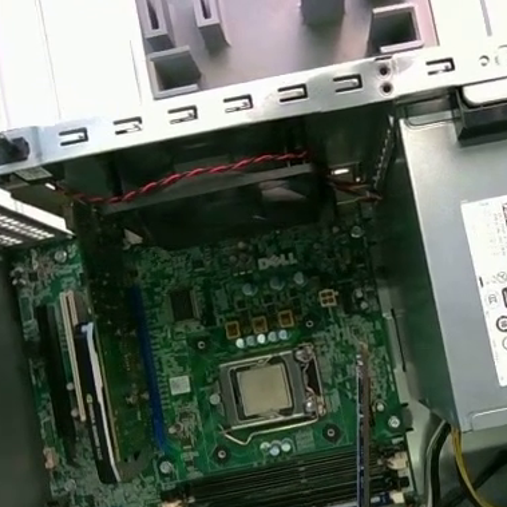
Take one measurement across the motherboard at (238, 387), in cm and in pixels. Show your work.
Real span ~ 24.1 cm
Opposite edges: (38, 413), (391, 368)
Apparent span = sqrt((391 - 38)**2 + (413 - 368)**2) = 356 px
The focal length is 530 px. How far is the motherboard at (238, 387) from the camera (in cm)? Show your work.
Distance from the camera = focal length * real span / apparent span = 530 * 24.1 / 356 = 35.9 cm
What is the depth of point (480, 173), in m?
0.22
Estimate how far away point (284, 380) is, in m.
0.35
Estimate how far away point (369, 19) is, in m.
0.38
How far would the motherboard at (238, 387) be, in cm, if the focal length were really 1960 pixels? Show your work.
Distance from the camera = focal length * real span / apparent span = 1960 * 24.1 / 356 = 132.7 cm
